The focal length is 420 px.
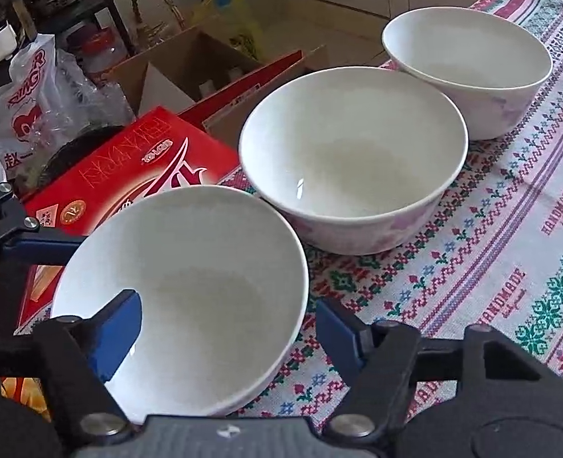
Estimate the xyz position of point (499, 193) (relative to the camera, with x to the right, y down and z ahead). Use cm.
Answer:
(12.9, -1.9, 22.6)

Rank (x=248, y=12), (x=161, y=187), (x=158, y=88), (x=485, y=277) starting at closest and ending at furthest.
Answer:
(x=485, y=277)
(x=161, y=187)
(x=158, y=88)
(x=248, y=12)

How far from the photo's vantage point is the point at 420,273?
8.13 inches

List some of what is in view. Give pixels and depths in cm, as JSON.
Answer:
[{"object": "red carton", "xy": [134, 176], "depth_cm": 51.0}]

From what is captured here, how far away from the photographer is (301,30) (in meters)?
1.520

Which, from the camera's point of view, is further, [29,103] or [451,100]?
[29,103]

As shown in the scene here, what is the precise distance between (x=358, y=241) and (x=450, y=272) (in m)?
0.058

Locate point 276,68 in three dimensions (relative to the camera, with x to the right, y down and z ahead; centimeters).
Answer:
(-0.4, -29.0, 73.9)

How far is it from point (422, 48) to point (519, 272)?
0.537 ft

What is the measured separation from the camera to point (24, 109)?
930 millimetres

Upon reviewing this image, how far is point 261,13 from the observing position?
152.9 cm

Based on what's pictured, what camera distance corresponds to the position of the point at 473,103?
0.681 ft

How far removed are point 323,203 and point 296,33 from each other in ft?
4.816

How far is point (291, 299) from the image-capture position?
0.162 m

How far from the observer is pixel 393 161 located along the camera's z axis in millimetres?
229

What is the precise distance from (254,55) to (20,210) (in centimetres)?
107.5

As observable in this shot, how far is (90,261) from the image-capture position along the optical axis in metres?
0.182

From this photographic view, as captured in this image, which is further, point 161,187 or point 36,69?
point 36,69
